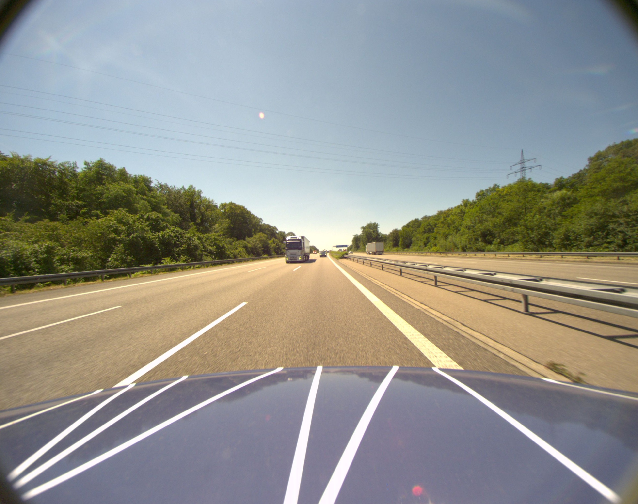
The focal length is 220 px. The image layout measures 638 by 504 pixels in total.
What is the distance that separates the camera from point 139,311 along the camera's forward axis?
6.77 metres

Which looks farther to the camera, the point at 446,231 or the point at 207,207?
the point at 207,207

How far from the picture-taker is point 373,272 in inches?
650

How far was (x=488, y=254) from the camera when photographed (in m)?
32.5

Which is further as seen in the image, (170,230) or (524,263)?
(170,230)

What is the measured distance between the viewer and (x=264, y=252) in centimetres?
6743

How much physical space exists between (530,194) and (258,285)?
142 feet

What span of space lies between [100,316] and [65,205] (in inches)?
1744

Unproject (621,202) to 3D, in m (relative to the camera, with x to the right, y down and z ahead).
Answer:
(30.11, -5.14, 22.37)

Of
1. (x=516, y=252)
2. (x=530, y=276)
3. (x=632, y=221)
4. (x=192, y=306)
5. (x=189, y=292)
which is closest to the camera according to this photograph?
(x=192, y=306)

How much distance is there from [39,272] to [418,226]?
81.0 m

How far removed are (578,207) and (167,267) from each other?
43.4 m

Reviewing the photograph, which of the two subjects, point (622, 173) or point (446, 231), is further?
point (446, 231)

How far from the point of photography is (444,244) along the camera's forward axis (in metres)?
45.0

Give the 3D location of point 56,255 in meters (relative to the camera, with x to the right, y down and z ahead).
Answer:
(-18.02, 0.06, 15.32)

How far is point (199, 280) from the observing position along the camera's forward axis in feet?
46.0

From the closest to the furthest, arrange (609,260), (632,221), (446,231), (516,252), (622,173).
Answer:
(609,260) < (632,221) < (622,173) < (516,252) < (446,231)

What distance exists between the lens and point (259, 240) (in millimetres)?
59759

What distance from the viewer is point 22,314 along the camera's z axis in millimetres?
6698

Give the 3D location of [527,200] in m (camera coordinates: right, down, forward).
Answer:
(30.96, -8.00, 33.48)

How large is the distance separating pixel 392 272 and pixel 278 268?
1117 cm

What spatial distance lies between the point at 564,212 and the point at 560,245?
364 inches

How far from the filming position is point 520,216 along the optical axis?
3444 centimetres
